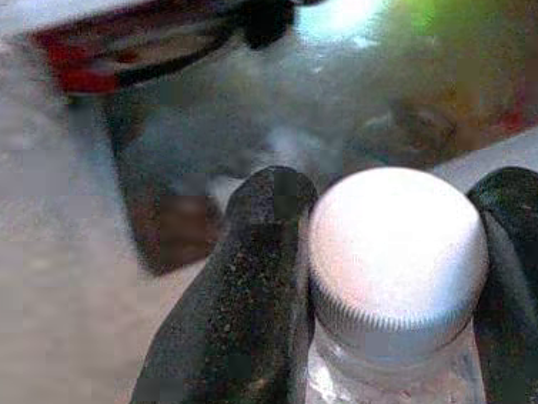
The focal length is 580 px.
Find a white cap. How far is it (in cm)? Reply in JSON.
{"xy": [397, 247], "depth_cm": 8.3}
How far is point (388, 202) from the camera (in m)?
0.088
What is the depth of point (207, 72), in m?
0.462
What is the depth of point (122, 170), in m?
0.375
